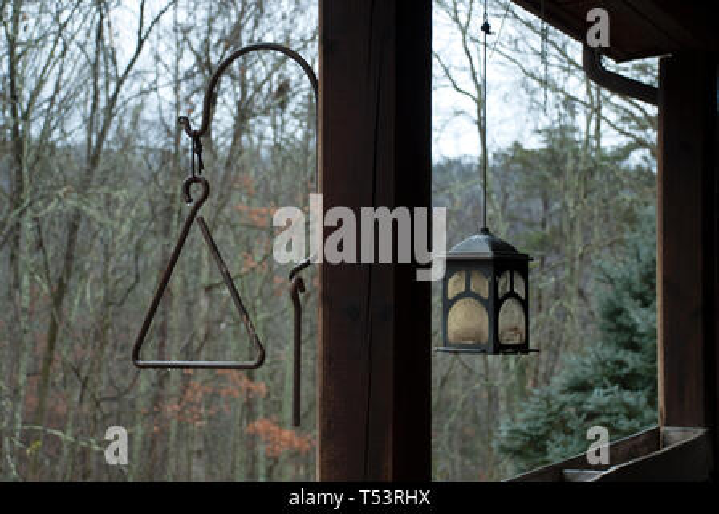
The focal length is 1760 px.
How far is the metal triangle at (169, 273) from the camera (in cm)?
299.1
